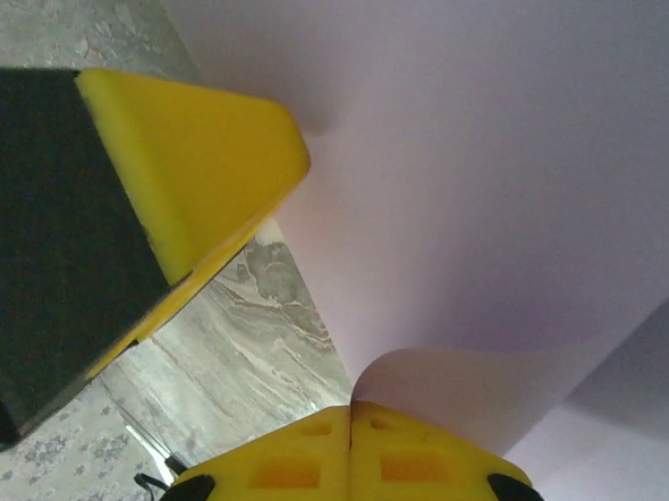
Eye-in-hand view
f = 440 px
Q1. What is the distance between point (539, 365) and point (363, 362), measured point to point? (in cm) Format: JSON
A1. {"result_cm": 5.5}

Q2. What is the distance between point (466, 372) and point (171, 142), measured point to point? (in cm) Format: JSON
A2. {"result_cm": 7.7}

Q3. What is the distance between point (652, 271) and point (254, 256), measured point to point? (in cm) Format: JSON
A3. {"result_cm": 11.0}

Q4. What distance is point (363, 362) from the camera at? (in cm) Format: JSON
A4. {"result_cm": 12.8}

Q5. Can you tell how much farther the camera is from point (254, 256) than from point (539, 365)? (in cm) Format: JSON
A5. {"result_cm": 6.1}

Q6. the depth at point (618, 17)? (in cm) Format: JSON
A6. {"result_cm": 5.3}

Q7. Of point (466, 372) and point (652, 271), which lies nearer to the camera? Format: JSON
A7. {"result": "point (652, 271)"}

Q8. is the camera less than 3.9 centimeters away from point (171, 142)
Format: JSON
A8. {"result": false}

